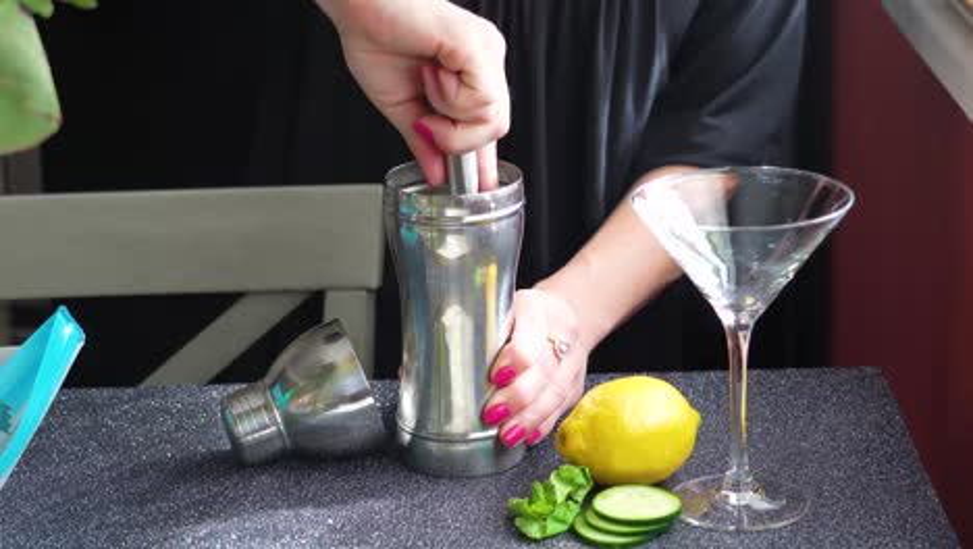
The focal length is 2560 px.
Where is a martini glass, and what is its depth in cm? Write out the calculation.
Pixel: (741, 288)
Edge pixels: (737, 529), (741, 171)
Span in the image = sqrt((741 - 737)^2 + (529 - 171)^2) = 358 px
Physical span: about 17.6 cm
Depth = focal length * physical span / span in the image = 2560 * 17.6 / 358 = 125.9 cm
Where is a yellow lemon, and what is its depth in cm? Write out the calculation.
Pixel: (628, 431)
Edge pixels: (556, 441), (699, 419)
Span in the image = sqrt((699 - 556)^2 + (441 - 419)^2) = 145 px
Physical span: about 7.3 cm
Depth = focal length * physical span / span in the image = 2560 * 7.3 / 145 = 128.9 cm
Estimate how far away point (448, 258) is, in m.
1.297
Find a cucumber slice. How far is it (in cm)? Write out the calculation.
Pixel: (637, 504)
Edge pixels: (591, 502), (680, 506)
Span in the image = sqrt((680 - 591)^2 + (506 - 502)^2) = 89 px
Physical span: about 4.4 cm
Depth = focal length * physical span / span in the image = 2560 * 4.4 / 89 = 126.6 cm
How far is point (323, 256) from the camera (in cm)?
168.5
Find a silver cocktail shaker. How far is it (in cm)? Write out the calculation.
Pixel: (452, 317)
Edge pixels: (448, 188), (452, 475)
Span in the image = sqrt((452 - 448)^2 + (475 - 188)^2) = 287 px
Physical span: about 14.8 cm
Depth = focal length * physical span / span in the image = 2560 * 14.8 / 287 = 132.0 cm
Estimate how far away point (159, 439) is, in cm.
138.9
